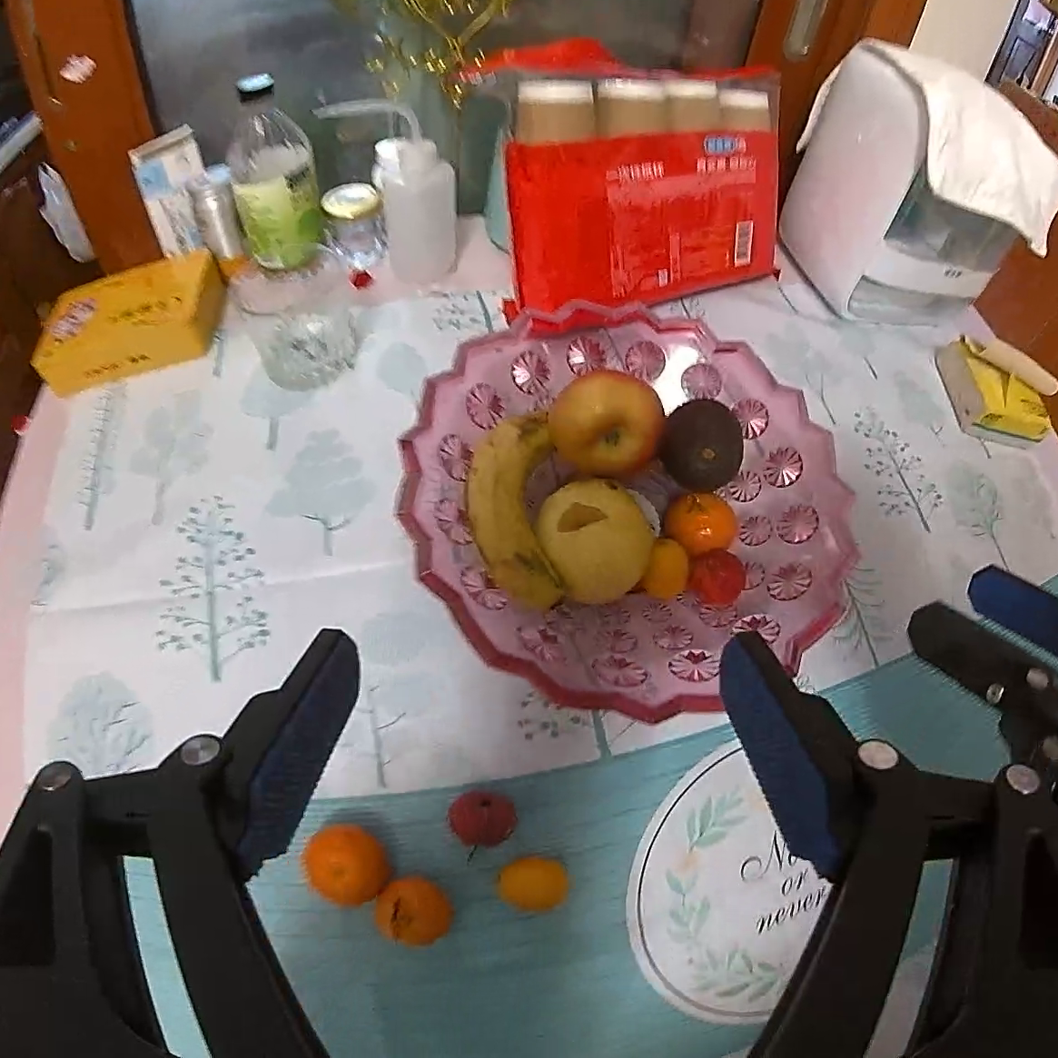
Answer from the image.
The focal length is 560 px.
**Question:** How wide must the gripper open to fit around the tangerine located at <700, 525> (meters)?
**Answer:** Somewhere near 0.04 meters.

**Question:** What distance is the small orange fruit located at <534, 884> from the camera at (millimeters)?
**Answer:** About 233 millimeters.

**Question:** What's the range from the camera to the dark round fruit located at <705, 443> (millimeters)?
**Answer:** 314 millimeters, roughly.

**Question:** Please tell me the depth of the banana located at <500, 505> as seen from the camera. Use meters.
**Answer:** 0.30 meters, roughly.

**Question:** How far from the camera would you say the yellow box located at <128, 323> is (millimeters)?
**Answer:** Maybe 369 millimeters.

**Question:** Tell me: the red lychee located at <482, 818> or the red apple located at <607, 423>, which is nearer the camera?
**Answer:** That would be the red lychee.

